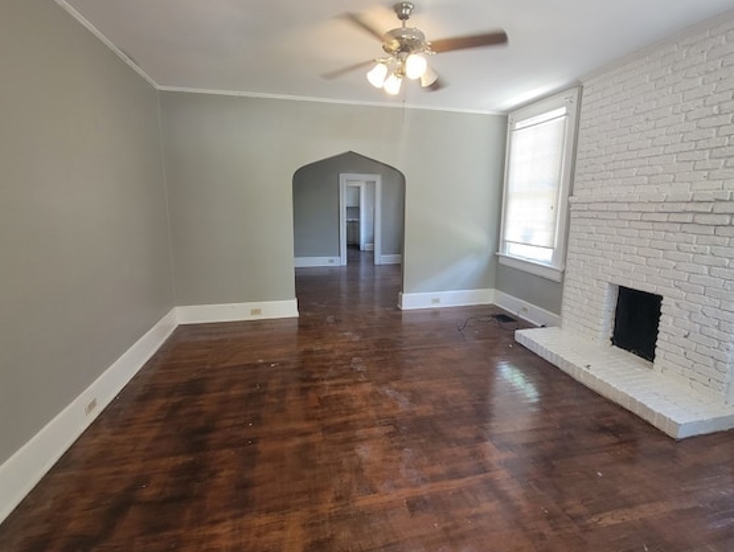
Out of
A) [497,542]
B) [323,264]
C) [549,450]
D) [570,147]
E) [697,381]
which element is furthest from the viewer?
[323,264]

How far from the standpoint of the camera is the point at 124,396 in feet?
8.48

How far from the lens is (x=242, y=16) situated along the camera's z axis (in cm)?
218

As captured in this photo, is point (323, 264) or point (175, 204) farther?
point (323, 264)

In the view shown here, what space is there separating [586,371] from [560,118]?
257 cm

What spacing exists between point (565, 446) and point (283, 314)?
324 cm

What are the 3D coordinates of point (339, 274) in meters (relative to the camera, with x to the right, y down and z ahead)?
(-0.55, -0.04, 6.95)

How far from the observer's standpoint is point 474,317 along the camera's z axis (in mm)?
4395

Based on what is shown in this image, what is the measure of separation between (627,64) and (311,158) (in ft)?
10.2

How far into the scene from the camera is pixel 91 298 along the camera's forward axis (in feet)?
7.54

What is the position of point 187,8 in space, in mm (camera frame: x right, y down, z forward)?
(-1110, -1655, 2101)

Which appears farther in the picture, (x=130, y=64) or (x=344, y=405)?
(x=130, y=64)

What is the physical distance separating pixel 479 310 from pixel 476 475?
3032mm

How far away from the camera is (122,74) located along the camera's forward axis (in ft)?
9.15

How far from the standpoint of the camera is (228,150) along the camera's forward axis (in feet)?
12.6

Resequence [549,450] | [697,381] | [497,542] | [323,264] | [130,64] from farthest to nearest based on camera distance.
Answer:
[323,264], [130,64], [697,381], [549,450], [497,542]

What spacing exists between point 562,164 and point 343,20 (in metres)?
2.66

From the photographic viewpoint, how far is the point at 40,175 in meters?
1.83

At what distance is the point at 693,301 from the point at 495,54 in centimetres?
233

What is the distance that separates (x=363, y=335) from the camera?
149 inches

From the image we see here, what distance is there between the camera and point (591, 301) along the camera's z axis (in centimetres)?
328

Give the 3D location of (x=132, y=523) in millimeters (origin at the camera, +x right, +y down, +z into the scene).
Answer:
(-1026, 1082, 1561)

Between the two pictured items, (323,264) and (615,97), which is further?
(323,264)
